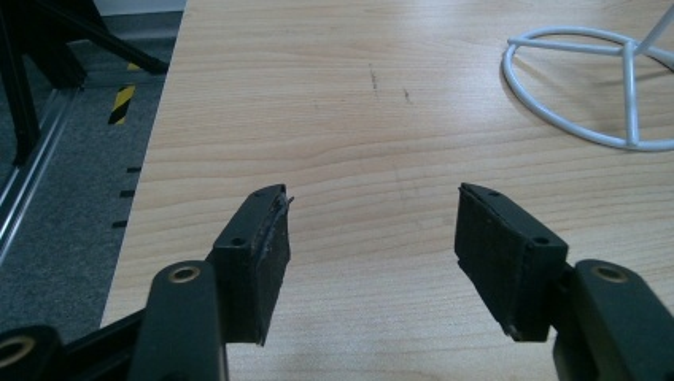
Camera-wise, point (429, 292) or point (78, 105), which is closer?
point (429, 292)
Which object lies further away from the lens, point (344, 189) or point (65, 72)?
point (65, 72)
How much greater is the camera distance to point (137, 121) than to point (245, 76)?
912 mm
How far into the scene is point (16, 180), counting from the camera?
1029 mm
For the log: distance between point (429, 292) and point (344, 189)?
72 mm
